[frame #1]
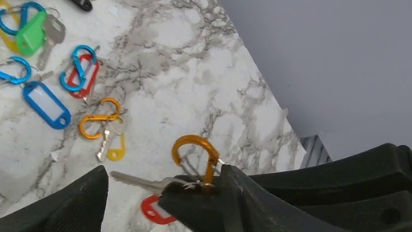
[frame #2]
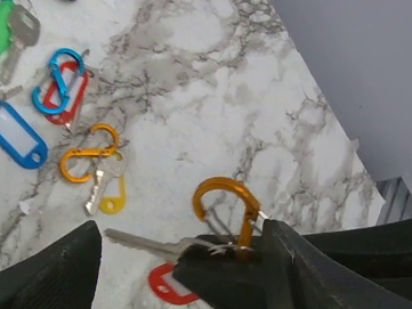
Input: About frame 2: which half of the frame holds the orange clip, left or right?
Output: left
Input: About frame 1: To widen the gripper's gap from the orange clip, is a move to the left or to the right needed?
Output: right
